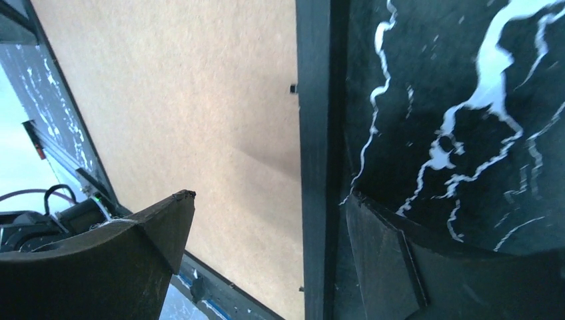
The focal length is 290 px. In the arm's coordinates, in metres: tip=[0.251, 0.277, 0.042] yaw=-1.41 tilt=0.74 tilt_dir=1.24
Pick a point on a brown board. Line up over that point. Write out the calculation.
Brown board: at (179, 66)
Spot straight below the gripper: (290, 179)
Gap right in the picture ≈ -0.085 m
Gap up in the picture ≈ 0.051 m
Picture right, in the arm's axes = (cos(yaw), sin(yaw)) = (cos(-1.41), sin(-1.41)) = (0.160, -0.987)
Picture up, in the arm's axes = (-sin(yaw), cos(yaw)) = (0.987, 0.160)
Move = gap right × picture right + gap up × picture up = -0.085 × (0.160, -0.987) + 0.051 × (0.987, 0.160) = (0.037, 0.092) m
New position = tip + move = (0.251, 0.277) + (0.037, 0.092) = (0.288, 0.369) m
Length of the move = √(0.037² + 0.092²) = 0.099 m
Lined up before the move (within 0.02 m)? 0.099 ≥ 0.02, so no
